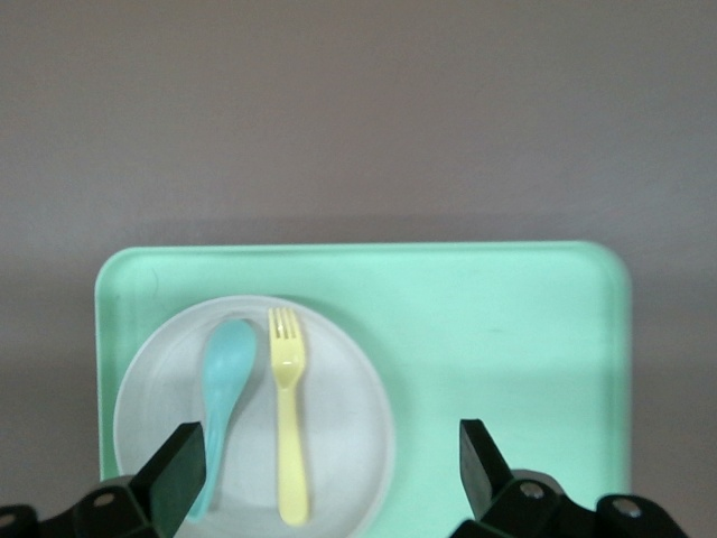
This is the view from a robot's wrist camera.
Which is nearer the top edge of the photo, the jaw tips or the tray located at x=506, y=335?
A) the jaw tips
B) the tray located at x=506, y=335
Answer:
B
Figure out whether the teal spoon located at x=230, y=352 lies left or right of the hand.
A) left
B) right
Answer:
A
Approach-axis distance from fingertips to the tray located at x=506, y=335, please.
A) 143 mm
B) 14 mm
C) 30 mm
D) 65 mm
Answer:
A
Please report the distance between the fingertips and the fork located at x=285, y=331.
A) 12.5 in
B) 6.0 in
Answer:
B
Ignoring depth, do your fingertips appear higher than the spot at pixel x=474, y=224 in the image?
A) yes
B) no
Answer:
B
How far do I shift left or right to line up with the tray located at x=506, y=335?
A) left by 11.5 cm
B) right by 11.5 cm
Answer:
B
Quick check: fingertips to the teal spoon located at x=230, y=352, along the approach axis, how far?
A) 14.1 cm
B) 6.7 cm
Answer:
A
